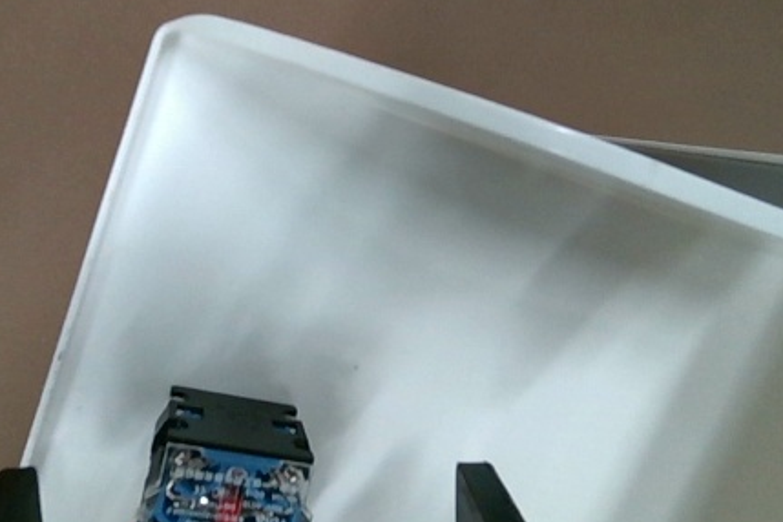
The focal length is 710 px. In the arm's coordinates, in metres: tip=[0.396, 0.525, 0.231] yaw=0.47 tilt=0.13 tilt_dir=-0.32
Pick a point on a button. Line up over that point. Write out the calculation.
Button: at (225, 499)
Spot straight below the gripper: (248, 477)
Gap right in the image ≈ -0.006 m
Gap up in the image ≈ 0.004 m
Image right, in the arm's axes = (cos(yaw), sin(yaw)) = (cos(0.47), sin(0.47)) = (0.892, 0.453)
Image up, in the arm's axes = (-sin(yaw), cos(yaw)) = (-0.453, 0.892)
Move = gap right * image right + gap up * image up = -0.006 * (0.892, 0.453) + 0.004 * (-0.453, 0.892) = (-0.007, 0.001) m
Goal = tip + move = (0.396, 0.525) + (-0.007, 0.001) = (0.389, 0.526) m
Length of the move = sqrt((-0.007)^2 + 0.001^2) = 0.007 m
Lined up to begin with (within 0.02 m)? 0.007 < 0.02, so yes
